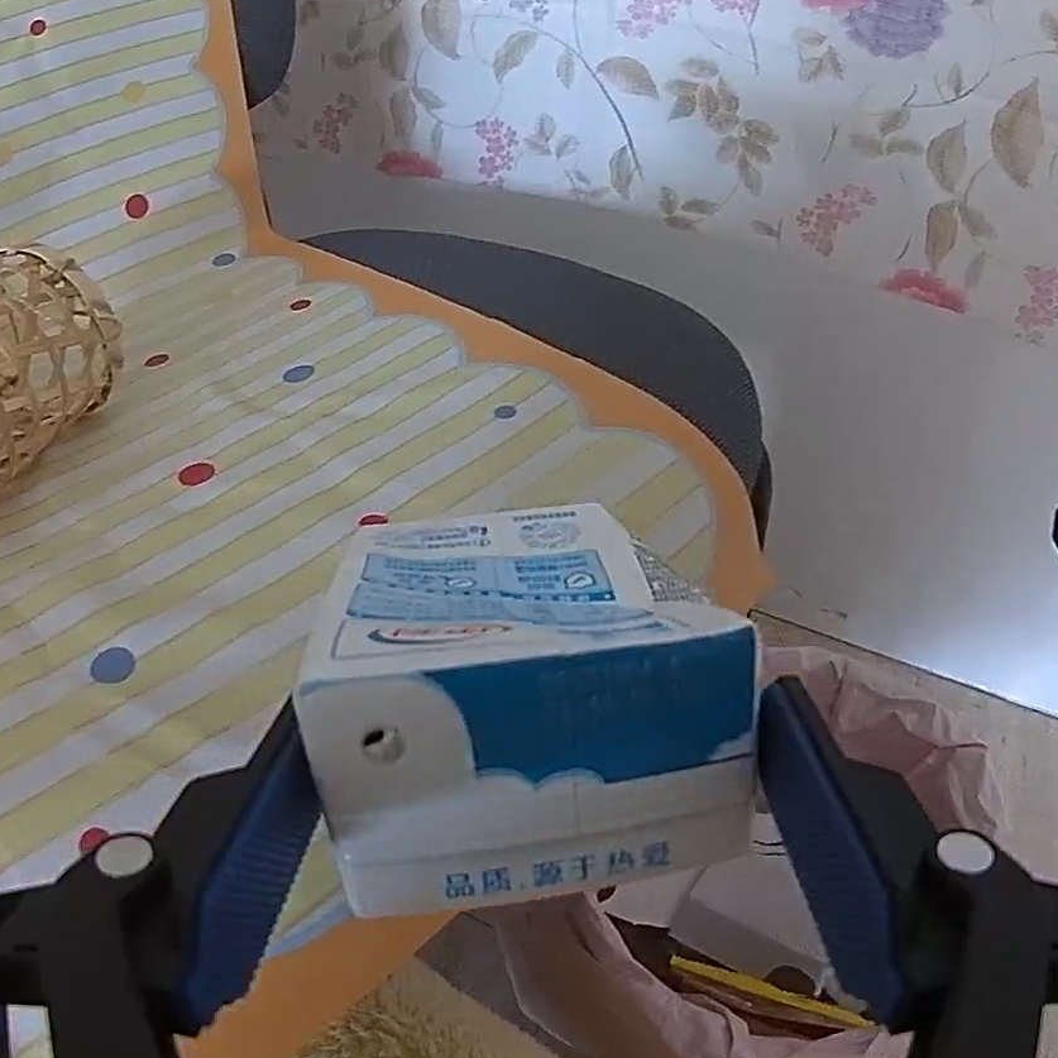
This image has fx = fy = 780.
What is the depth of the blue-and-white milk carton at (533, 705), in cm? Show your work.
True size ~ 6.0 cm
Endpoints: (301, 729), (756, 682)
Apparent size = sqrt((756 - 301)**2 + (729 - 682)**2) = 457 px
Distance = focal length * true size / apparent size = 780 * 6.0 / 457 = 10.2 cm
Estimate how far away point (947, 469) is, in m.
0.655
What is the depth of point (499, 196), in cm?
69.1
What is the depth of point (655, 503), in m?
0.280
